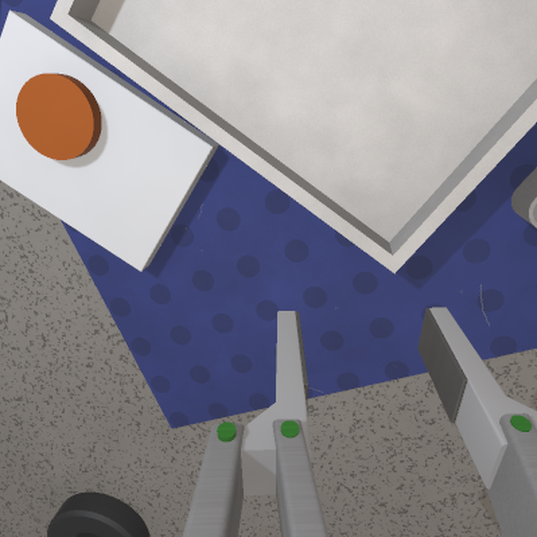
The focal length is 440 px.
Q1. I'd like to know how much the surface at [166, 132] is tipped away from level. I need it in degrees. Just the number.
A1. 0

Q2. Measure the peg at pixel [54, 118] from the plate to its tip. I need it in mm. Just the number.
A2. 9

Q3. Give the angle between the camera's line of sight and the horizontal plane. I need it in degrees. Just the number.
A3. 66

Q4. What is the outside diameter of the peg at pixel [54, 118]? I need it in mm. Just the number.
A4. 49

